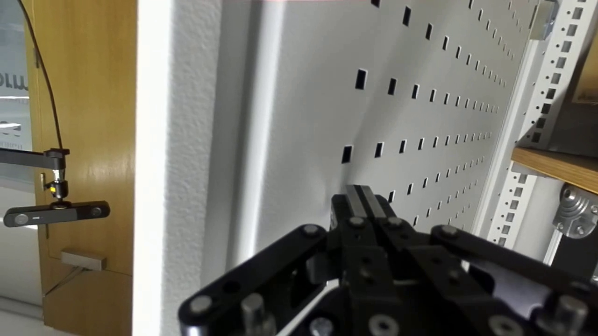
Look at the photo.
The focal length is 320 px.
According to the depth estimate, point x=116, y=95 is 56.8 in from the camera.
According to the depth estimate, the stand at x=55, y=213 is 25.2 in from the camera.
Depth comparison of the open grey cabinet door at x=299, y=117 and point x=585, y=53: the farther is point x=585, y=53.
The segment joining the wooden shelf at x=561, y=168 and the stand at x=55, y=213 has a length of 34.5 in.
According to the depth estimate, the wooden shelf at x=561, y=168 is 17.5 in from the camera.
